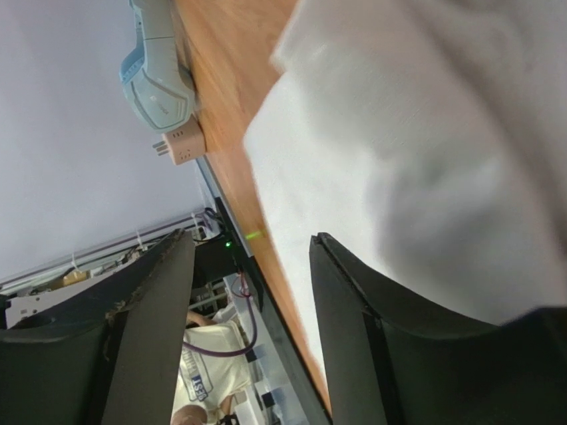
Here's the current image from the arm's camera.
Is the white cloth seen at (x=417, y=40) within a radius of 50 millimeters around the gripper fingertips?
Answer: nope
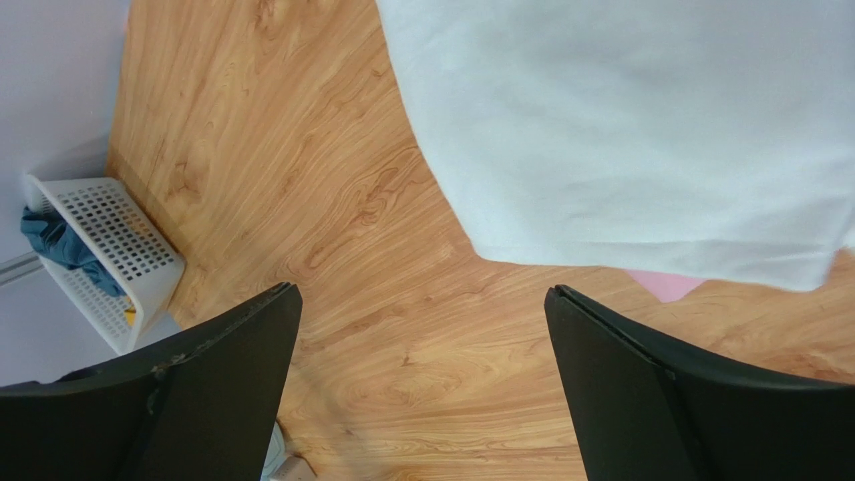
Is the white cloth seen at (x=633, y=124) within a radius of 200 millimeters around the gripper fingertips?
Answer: yep
